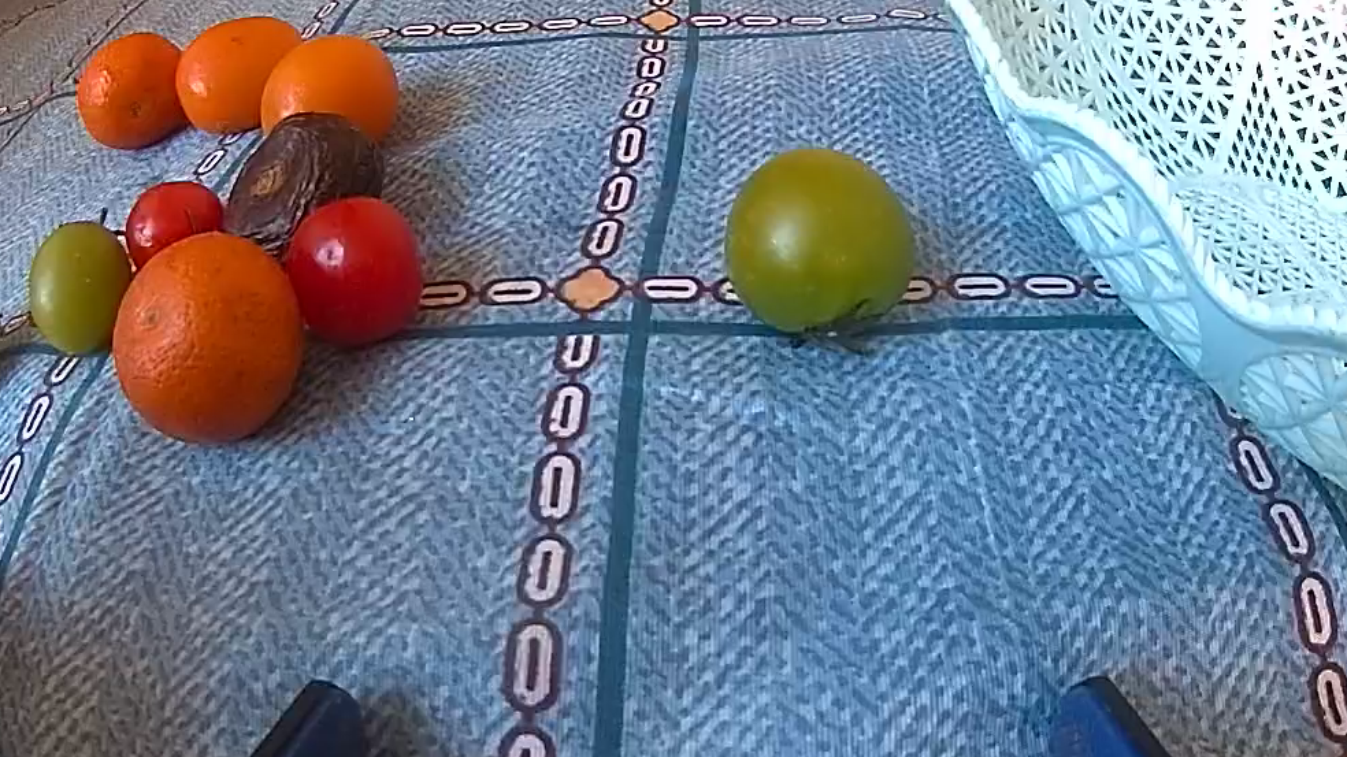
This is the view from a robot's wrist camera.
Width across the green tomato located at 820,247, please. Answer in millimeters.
Looks like 33 millimeters.
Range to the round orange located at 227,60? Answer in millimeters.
About 195 millimeters from the camera.
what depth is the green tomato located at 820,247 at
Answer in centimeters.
13.7 centimeters.
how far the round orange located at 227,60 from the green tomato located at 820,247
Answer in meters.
I'd say 0.184 meters.
